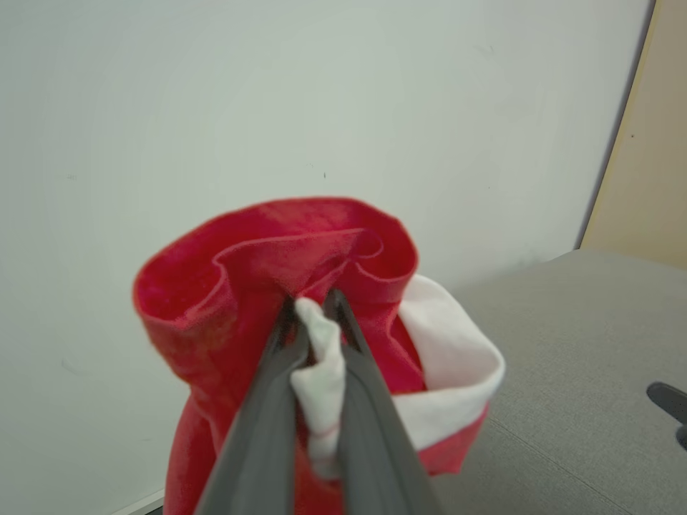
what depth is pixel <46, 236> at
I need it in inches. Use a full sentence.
Along the camera's viewing axis, pixel <46, 236> is 14.2 inches out.
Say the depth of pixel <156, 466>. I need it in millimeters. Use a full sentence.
The z-distance from the camera to pixel <156, 466> is 543 millimeters.
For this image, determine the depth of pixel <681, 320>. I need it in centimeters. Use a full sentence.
The distance between the lens and pixel <681, 320> is 70.0 centimeters.
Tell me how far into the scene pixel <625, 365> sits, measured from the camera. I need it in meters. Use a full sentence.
Relative to the camera, pixel <625, 365> sits at a depth of 0.556 meters.
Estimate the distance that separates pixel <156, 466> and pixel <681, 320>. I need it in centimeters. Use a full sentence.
A straight line from pixel <156, 466> to pixel <681, 320> would be 100.9 centimeters long.
